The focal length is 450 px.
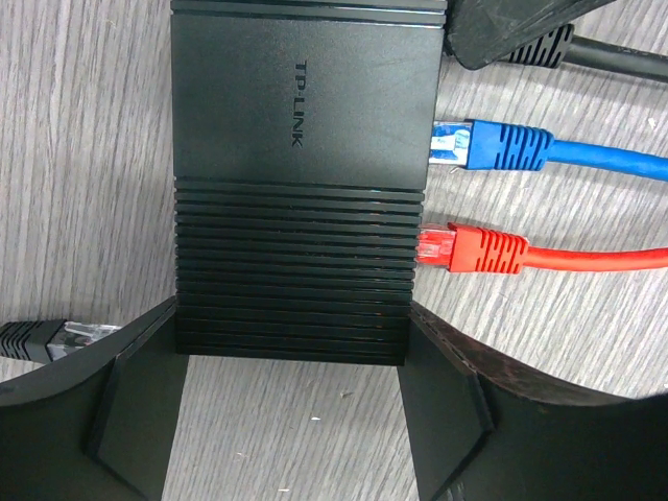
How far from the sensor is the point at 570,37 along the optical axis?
12.1 cm

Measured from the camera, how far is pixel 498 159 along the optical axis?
12.5 cm

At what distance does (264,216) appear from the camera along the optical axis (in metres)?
0.116

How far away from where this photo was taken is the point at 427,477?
109 millimetres

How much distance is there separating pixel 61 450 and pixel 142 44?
0.112 m

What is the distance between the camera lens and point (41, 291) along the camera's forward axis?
0.145 m

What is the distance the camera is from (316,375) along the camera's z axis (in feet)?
0.525

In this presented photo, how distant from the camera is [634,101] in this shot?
14.1cm

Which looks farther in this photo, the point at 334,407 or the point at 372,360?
the point at 334,407

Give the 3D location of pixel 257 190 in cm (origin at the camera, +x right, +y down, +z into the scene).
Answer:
(-2.0, -1.5, 11.4)

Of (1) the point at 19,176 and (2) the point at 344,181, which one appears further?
(1) the point at 19,176

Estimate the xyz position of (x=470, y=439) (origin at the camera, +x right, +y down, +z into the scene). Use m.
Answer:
(0.024, 0.034, 0.083)

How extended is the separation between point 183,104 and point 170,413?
81mm

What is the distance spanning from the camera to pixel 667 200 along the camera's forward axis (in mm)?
150

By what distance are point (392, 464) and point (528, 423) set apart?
123 mm

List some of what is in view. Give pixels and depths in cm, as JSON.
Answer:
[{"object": "switch", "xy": [305, 157], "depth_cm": 11.2}]

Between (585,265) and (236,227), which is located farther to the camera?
(585,265)

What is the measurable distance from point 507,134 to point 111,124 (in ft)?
0.377
